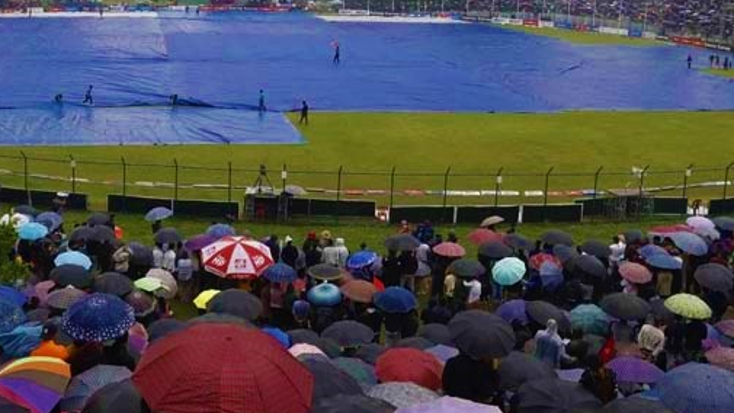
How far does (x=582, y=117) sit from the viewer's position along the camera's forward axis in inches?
1552

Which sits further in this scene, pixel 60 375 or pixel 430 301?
pixel 430 301

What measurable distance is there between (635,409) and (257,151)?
2312 cm

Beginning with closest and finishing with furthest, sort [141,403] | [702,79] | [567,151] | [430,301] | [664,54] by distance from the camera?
[141,403] < [430,301] < [567,151] < [702,79] < [664,54]

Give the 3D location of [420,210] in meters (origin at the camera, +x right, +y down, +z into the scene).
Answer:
(1.19, 0.05, 22.35)

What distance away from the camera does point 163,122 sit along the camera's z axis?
33.8m

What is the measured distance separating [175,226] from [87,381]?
13.2 m

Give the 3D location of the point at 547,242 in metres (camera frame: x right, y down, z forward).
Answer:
(3.35, 0.63, 18.50)

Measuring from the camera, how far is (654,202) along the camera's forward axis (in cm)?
2520

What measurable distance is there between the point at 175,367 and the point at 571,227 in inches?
694

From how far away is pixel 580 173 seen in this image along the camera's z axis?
2930 centimetres

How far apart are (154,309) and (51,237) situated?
4.54m

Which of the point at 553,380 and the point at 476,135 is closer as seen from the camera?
the point at 553,380

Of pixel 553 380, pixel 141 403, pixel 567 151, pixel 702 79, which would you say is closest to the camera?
pixel 141 403

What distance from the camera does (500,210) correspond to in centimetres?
2274

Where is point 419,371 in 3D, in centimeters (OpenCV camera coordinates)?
(49, 163, 975)

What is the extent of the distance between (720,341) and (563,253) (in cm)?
457

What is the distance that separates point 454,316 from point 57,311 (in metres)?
5.30

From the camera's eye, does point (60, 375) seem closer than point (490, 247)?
Yes

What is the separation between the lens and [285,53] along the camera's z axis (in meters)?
57.4

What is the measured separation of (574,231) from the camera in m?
23.0

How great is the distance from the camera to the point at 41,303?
12.5 meters

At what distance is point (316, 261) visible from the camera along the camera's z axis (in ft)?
54.9
